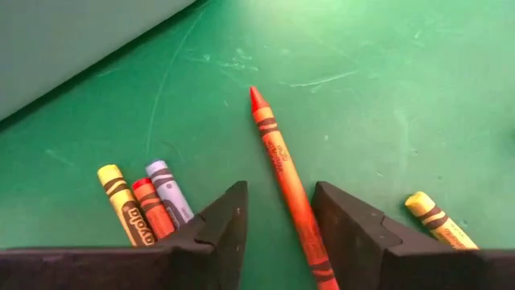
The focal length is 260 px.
Query: So how far away from us is the grey-blue crayon at (158,170) in this picture?
Result: 4.4in
Query: On which side, left or right, of the fingers is the yellow crayon at (124,204)?
Result: left
Query: how far should the hand go to the side and up or down to be in front of the grey-blue crayon at (158,170)
Result: 2.1in left, 0.3in up
